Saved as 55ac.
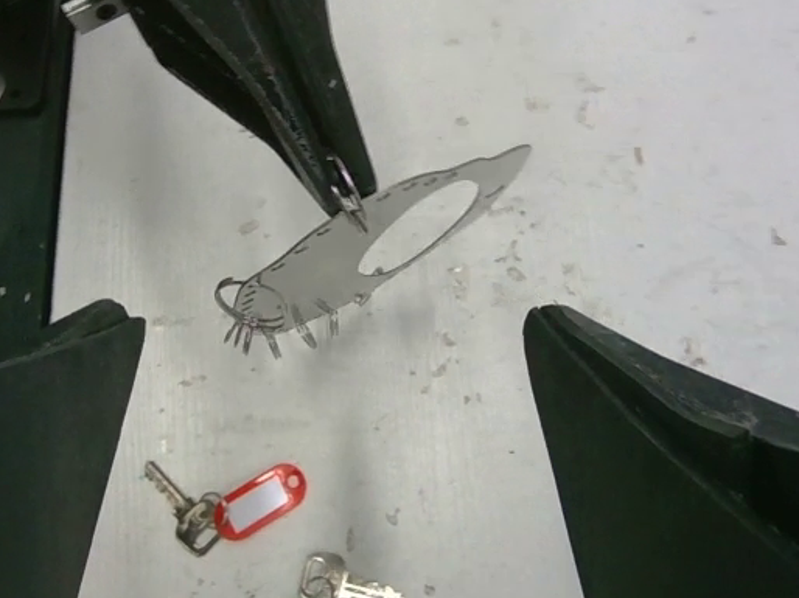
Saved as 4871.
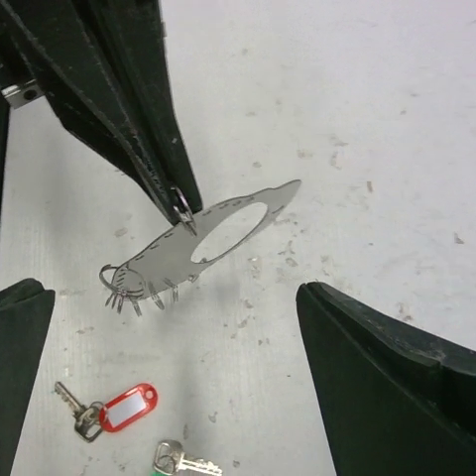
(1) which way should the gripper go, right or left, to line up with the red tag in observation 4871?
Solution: left
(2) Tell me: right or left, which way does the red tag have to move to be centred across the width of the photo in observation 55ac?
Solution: right
